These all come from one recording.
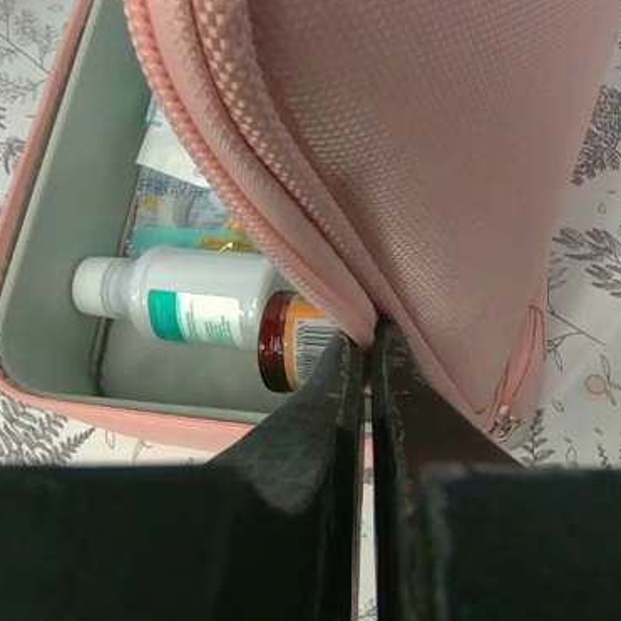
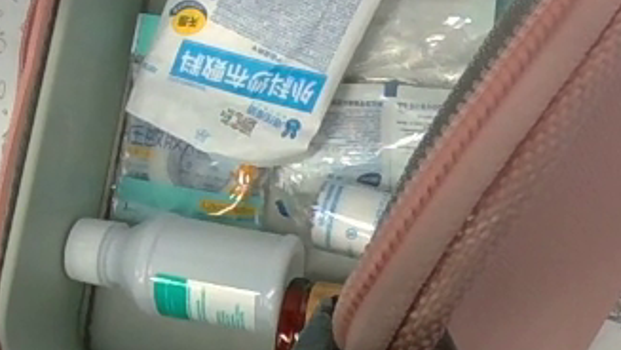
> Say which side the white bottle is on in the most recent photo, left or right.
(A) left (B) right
A
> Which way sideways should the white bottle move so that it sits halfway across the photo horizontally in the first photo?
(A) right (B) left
A
